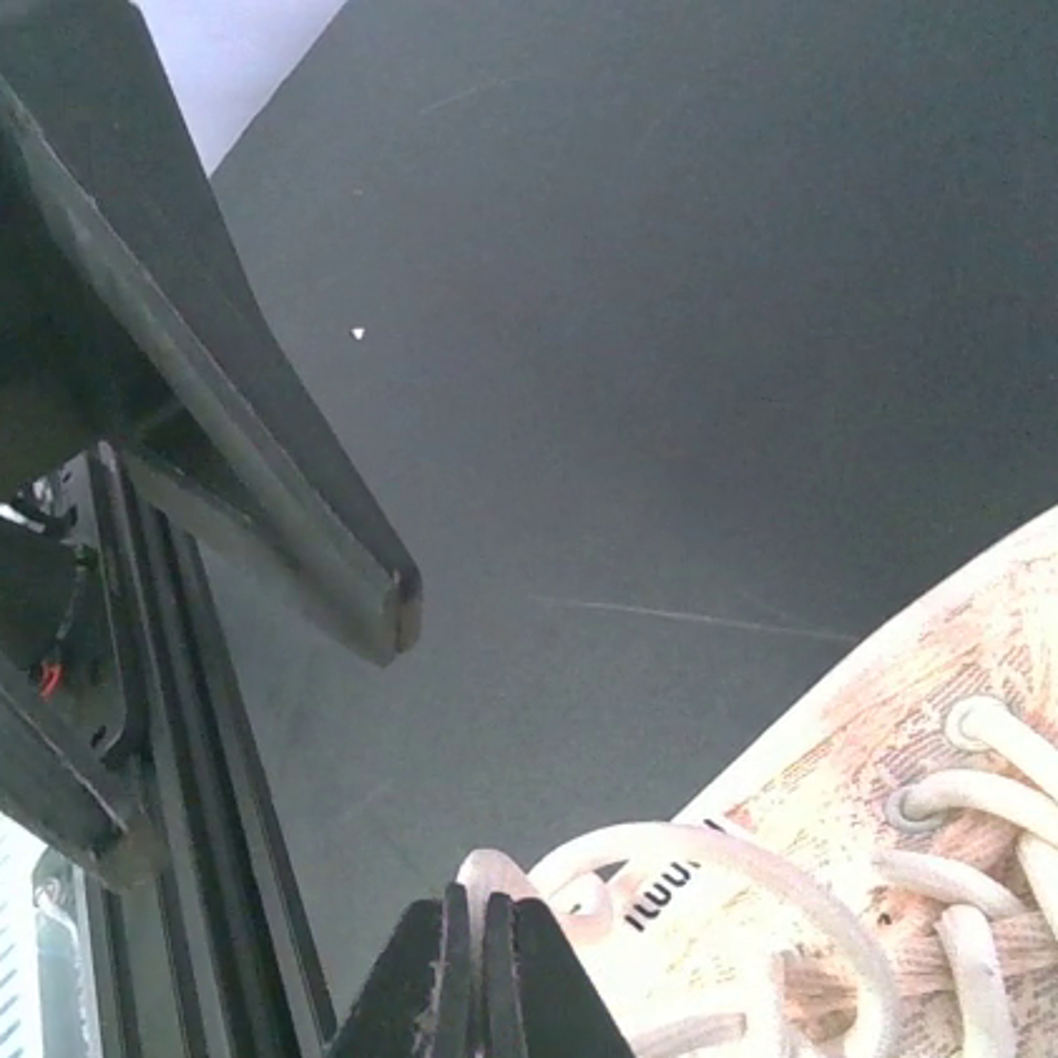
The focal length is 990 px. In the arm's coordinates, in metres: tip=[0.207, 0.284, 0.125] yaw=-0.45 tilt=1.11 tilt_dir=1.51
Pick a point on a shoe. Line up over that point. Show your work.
Shoe: at (938, 956)
Going straight down, the gripper lands at: (713, 1009)
Gap right in the image ≈ 0.027 m
Gap up in the image ≈ 0.004 m
Image right, in the arm's axes = (cos(yaw), sin(yaw)) = (cos(-0.45), sin(-0.45)) = (0.900, -0.435)
Image up, in the arm's axes = (-sin(yaw), cos(yaw)) = (0.435, 0.900)
Move = gap right × image right + gap up × image up = 0.027 × (0.900, -0.435) + 0.004 × (0.435, 0.900) = (0.026, -0.008) m
New position = tip + move = (0.207, 0.284) + (0.026, -0.008) = (0.233, 0.276) m
Length of the move = √(0.026² + (-0.008)²) = 0.027 m
Lined up to begin with (within 0.02 m)? 0.027 ≥ 0.02, so no
